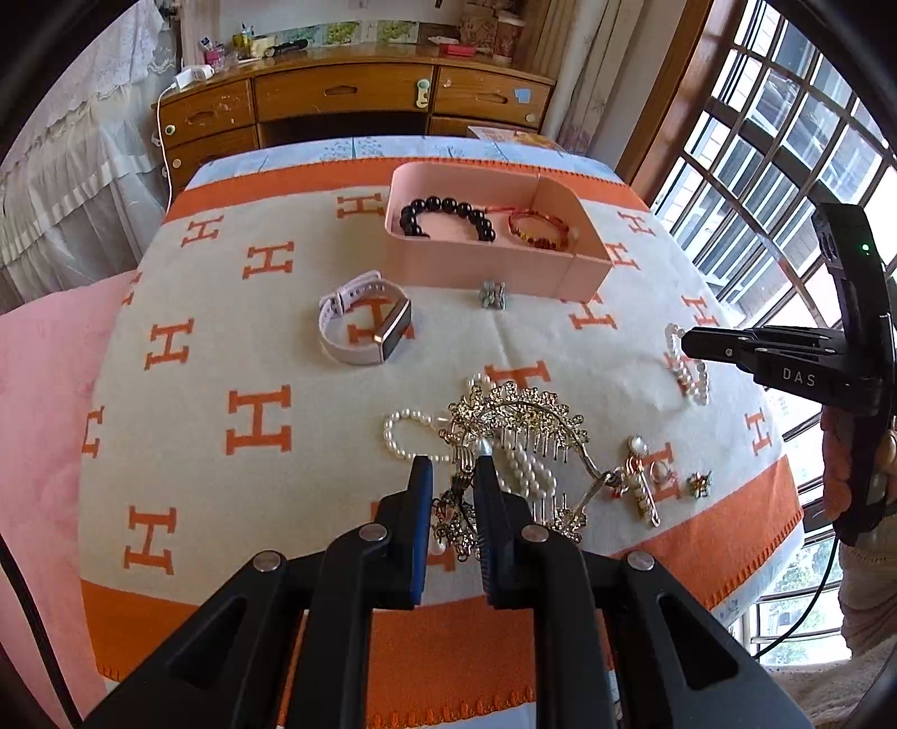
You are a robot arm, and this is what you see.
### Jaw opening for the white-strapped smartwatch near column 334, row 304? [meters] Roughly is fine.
Approximately 0.06 meters

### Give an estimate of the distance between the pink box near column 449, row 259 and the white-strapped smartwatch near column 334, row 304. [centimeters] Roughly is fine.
Approximately 9 centimeters

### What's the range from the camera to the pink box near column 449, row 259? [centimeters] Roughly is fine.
Approximately 24 centimeters

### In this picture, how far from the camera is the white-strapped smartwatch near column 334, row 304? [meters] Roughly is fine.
Approximately 0.23 meters

